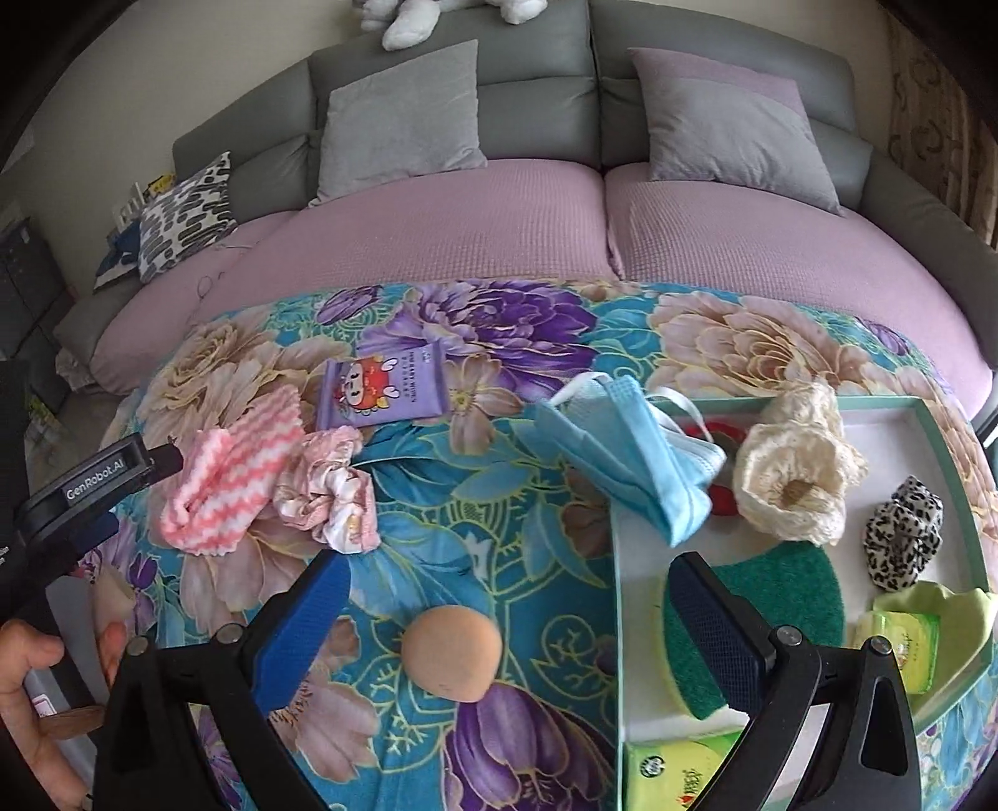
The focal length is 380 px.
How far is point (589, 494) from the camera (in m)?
0.21
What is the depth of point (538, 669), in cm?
16.5
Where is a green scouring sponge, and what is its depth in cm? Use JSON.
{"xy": [780, 599], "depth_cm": 13.3}
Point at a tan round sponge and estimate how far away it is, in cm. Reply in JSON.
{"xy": [451, 654], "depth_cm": 16.2}
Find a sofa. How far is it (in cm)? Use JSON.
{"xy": [561, 237], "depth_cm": 42.0}
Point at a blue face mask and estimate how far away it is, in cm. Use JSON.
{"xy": [630, 461], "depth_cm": 15.4}
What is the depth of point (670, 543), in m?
0.14
